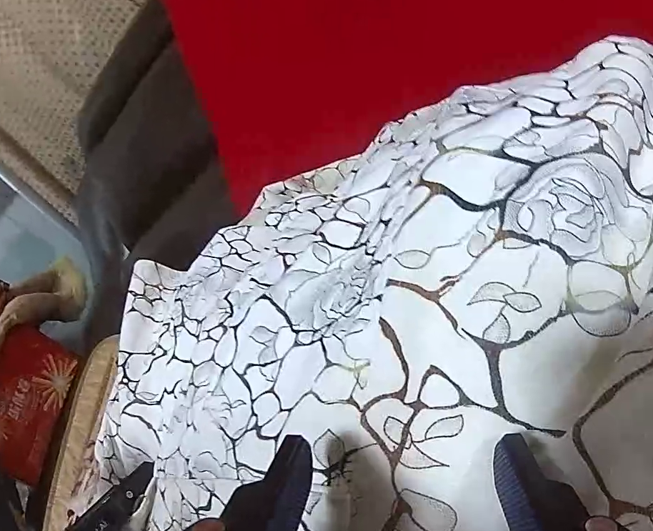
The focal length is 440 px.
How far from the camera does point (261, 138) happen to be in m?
0.542

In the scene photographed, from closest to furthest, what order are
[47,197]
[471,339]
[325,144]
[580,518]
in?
[580,518] → [471,339] → [325,144] → [47,197]

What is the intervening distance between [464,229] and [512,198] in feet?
0.070

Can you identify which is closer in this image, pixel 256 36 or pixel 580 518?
pixel 580 518

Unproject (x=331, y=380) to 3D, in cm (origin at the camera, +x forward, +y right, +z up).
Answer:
(15.8, 0.2, -4.2)

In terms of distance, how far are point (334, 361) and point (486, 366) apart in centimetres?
6.2

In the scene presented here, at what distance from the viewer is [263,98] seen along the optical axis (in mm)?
531

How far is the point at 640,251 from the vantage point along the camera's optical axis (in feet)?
0.378

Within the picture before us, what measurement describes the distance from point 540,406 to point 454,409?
0.087 feet

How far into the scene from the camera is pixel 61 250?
125.5 cm

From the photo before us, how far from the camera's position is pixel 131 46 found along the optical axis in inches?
28.67

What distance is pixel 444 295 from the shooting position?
0.143m

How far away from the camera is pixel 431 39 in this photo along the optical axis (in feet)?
1.307

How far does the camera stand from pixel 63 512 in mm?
642

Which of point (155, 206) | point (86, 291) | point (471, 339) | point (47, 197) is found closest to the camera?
point (471, 339)

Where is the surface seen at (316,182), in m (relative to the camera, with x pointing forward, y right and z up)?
(0.487, -0.013, 0.093)

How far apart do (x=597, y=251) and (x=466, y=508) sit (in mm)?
90

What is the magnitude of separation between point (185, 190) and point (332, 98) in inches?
13.82

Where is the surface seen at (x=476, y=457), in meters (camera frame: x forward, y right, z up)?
(0.109, 0.041, -0.053)

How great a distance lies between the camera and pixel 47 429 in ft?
2.468

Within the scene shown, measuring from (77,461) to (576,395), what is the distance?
90.9 centimetres

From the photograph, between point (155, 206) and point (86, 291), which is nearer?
point (155, 206)
